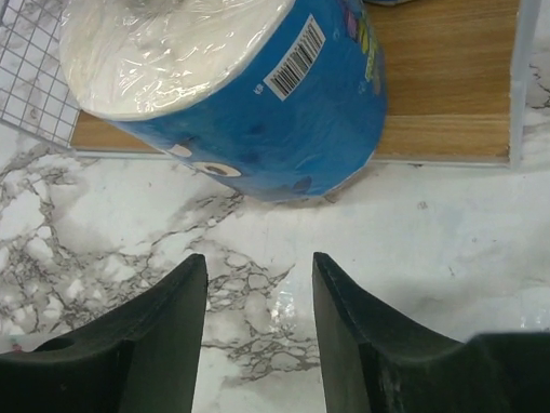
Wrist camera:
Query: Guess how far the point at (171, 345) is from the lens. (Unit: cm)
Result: 9.6 centimetres
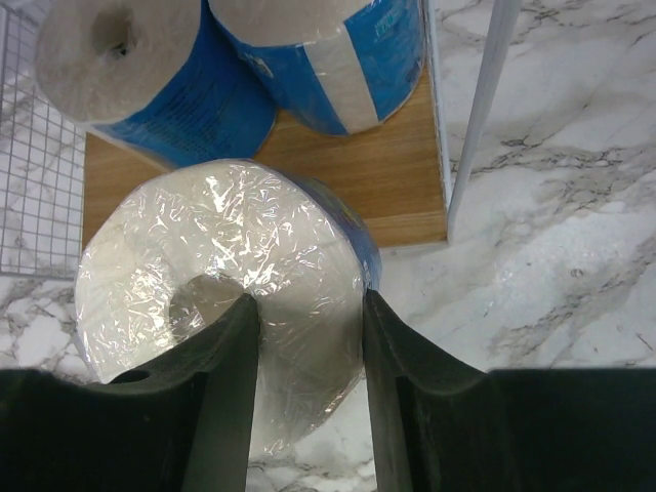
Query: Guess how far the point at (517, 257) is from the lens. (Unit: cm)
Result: 25.8 centimetres
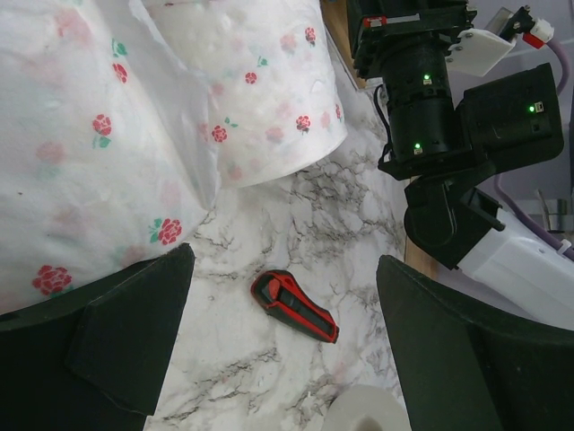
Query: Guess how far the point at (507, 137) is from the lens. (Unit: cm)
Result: 27.0 centimetres
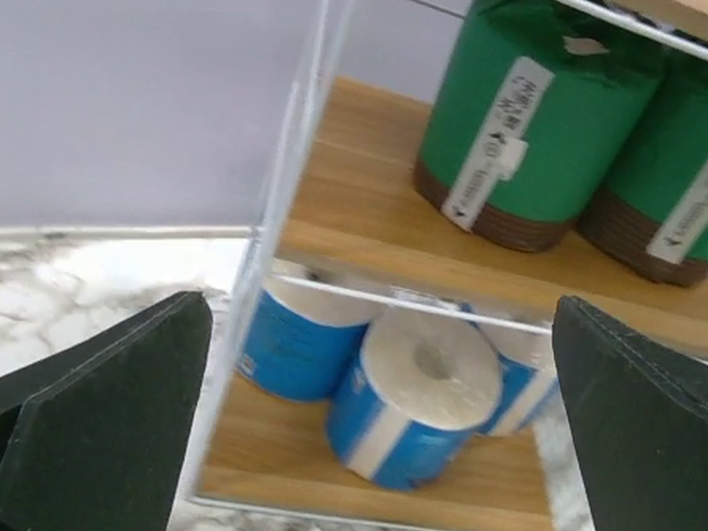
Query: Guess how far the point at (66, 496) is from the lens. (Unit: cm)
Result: 9.2 centimetres
